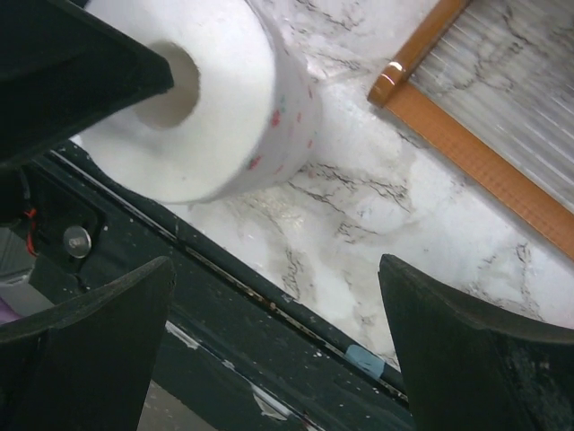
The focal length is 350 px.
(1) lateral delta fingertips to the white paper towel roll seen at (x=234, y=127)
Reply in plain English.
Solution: To be in line with the white paper towel roll seen at (x=234, y=127), the fingertips should slide 1.8 centimetres to the left.
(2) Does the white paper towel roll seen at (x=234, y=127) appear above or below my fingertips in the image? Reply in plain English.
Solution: The white paper towel roll seen at (x=234, y=127) appears above the fingertips in the image.
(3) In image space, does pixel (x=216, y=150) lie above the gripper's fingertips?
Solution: Yes.
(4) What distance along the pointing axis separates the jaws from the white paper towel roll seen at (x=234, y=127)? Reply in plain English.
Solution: Along the tool axis, the white paper towel roll seen at (x=234, y=127) sits beyond the tool tip by 4.9 centimetres.
